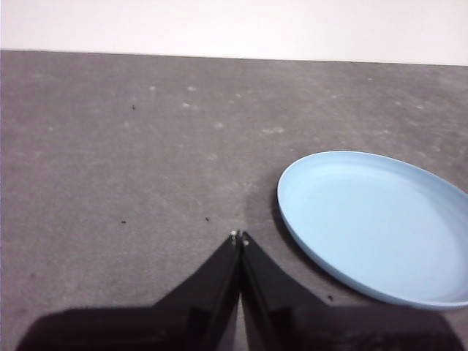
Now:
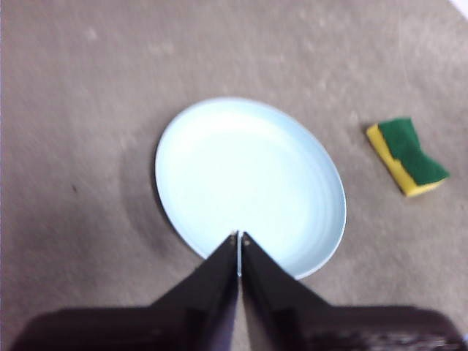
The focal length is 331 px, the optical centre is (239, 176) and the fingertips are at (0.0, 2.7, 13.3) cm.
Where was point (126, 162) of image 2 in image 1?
[250, 203]
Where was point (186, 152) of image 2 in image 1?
[304, 193]
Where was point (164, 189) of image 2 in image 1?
[287, 219]
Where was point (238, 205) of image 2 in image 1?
[367, 240]
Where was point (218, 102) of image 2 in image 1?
[329, 152]
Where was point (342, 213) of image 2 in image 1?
out of view
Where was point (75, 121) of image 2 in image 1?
[208, 174]
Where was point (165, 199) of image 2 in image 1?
[290, 226]
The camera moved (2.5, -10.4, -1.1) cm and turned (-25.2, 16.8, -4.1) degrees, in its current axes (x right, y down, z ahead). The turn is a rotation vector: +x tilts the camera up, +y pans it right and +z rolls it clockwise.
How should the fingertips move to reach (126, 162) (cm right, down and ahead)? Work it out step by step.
In image 1: (250, 203)
Lens distortion: small
Without the rotation = (250, 203) rotated by (25.2, -16.8, 4.1) degrees = (150, 46)
Disparity in y = 46 − 162 = -116 px
Pixels from centre = 46 − 176 = -130 px
Depth = (focal length × move down − pixels from centre × move ahead) ÷ disparity = (331 × (-10.4) − (-130) × (-1.1)) ÷ (-116) = (-3442.4 − 143) ÷ (-116) = -3585.4 ÷ (-116) = 30.9 cm
Right of the camera = (x − centre x) × depth ÷ focal length = (126 − 239) × 30.9 ÷ 331 = -10.5 cm
Down from the camera = (y − centre y) × depth ÷ focal length = (162 − 176) × 30.9 ÷ 331 = -1.3 cm
Offset = (right, down, depth) − fingertips = (-10.5, -1.3, 30.9) − (0.0, 2.7, 13.3) = (-10.5, -4.0, 17.6) cm
Would closing now pinch that exact spot? no
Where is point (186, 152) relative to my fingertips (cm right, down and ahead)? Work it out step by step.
In image 1: (304, 193)
Lens distortion: small
Without the rotation = (304, 193) rotated by (25.2, -16.8, 4.1) degrees = (210, 42)
Disparity in y = 42 − 152 = -110 px
Pixels from centre = 42 − 176 = -134 px
Depth = (focal length × move down − pixels from centre × move ahead) ÷ disparity = (331 × (-10.4) − (-134) × (-1.1)) ÷ (-110) = (-3442.4 − 147.4) ÷ (-110) = -3589.8 ÷ (-110) = 32.6 cm
Right of the camera = (x − centre x) × depth ÷ focal length = (186 − 239) × 32.6 ÷ 331 = -5.2 cm
Down from the camera = (y − centre y) × depth ÷ focal length = (152 − 176) × 32.6 ÷ 331 = -2.4 cm
Offset = (right, down, depth) − fingertips = (-5.2, -2.4, 32.6) − (0.0, 2.7, 13.3) = (-5.2, -5.1, 19.3) cm
Would closing now pinch that exact spot? no
